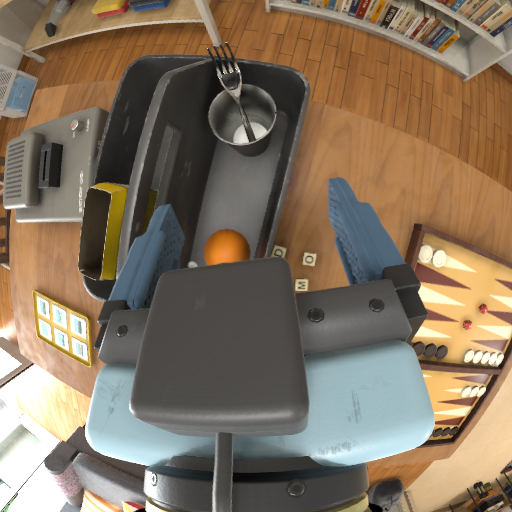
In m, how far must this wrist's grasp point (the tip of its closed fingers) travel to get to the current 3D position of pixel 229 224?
0.257

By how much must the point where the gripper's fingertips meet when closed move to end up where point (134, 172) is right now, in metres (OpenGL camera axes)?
(-0.102, 0.043, -0.043)

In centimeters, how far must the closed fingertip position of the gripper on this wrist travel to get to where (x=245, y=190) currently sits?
25.3

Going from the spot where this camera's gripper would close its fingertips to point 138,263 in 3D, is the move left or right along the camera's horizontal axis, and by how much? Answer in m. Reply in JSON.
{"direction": "left", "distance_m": 0.052}

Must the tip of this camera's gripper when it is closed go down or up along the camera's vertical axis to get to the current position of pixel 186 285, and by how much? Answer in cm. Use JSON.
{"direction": "down", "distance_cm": 3.5}

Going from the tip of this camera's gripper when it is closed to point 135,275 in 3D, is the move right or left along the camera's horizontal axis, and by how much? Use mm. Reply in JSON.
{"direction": "left", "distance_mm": 51}

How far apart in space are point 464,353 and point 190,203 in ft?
2.021

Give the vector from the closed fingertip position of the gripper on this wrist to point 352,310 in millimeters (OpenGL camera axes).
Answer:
(30, -44, 88)

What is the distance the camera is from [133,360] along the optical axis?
66mm

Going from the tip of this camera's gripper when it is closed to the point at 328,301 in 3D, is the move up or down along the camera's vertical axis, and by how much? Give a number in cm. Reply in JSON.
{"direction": "down", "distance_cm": 4.2}

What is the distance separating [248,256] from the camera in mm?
404

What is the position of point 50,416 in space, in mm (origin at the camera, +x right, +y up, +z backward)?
(-2027, -1583, -1633)

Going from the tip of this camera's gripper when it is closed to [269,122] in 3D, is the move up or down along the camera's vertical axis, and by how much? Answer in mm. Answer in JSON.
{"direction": "up", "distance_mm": 157}

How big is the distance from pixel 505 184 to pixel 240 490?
1841 millimetres

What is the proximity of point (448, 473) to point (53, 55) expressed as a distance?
501.2 cm

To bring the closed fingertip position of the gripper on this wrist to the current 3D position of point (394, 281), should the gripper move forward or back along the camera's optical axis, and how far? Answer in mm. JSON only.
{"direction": "back", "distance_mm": 75}

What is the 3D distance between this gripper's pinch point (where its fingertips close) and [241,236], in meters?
0.246

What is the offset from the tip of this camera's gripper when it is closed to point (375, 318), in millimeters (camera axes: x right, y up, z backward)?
(35, -46, 92)

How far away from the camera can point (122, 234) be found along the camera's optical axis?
0.209m

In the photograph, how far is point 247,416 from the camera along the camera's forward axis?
3.4cm
